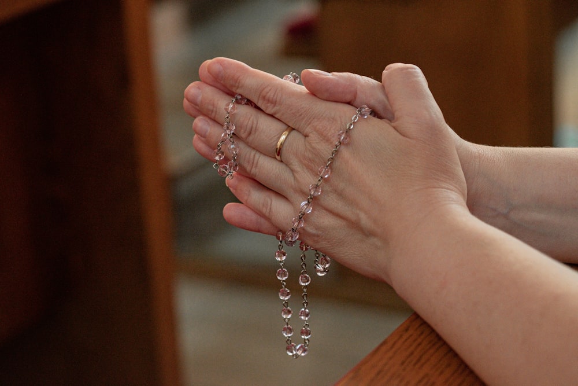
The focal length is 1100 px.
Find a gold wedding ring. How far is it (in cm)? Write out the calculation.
Pixel: (281, 142)
Edge pixels: (276, 158), (288, 126)
Apparent span = √((288 − 276)² + (158 − 126)²) = 34 px
Actual span ≈ 1.9 cm
Depth = focal length × actual span / apparent span = 1100 × 1.9 / 34 = 61.5 cm
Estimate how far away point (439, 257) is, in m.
0.508
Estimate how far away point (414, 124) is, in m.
0.557
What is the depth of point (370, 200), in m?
0.562
